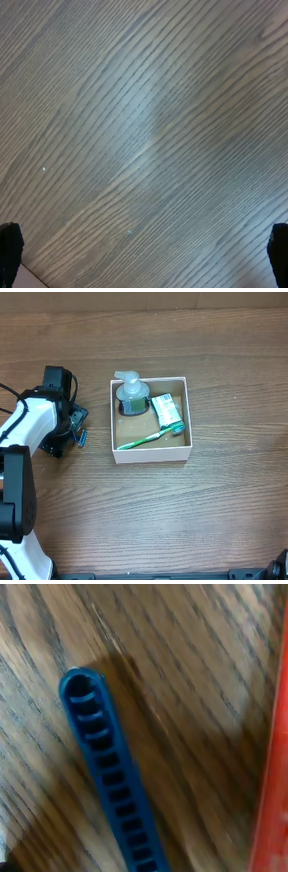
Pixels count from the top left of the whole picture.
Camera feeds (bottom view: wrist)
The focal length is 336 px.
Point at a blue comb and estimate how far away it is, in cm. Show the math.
Position in the image: (121, 821)
Edges: (107, 818), (148, 803)
Apparent size = √((148 - 107)² + (818 - 803)²) = 44 px
Real size ≈ 1.1 cm
Distance from the camera = focal length × real size / apparent size = 336 × 1.1 / 44 = 8.4 cm
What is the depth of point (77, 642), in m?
0.08
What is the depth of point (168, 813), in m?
0.09
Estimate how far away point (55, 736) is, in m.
0.09
